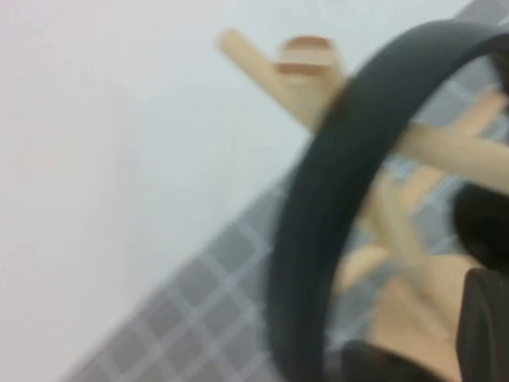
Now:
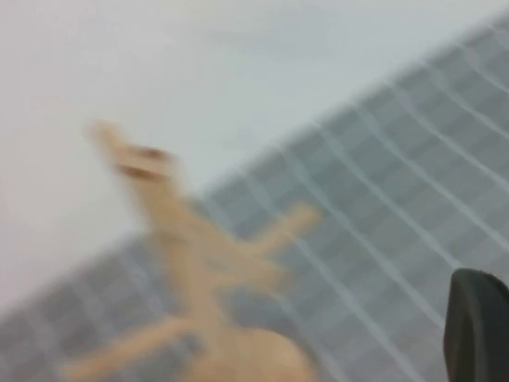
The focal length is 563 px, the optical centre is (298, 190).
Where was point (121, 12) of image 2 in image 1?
out of view
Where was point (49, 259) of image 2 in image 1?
[220, 216]
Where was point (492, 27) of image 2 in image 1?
out of view
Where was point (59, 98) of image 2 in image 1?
[207, 48]
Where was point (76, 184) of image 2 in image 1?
[234, 136]
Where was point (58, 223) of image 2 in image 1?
[223, 178]
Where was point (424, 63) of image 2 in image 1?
out of view
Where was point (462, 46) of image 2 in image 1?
out of view
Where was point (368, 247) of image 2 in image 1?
out of view
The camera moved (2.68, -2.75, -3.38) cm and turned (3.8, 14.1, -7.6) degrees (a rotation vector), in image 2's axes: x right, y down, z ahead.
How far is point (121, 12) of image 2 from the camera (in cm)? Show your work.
In image 1: out of view, so can't triangulate
Estimated depth ~ 47.5 cm
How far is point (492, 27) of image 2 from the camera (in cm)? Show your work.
In image 1: out of view, so can't triangulate
Estimated depth ~ 68.7 cm
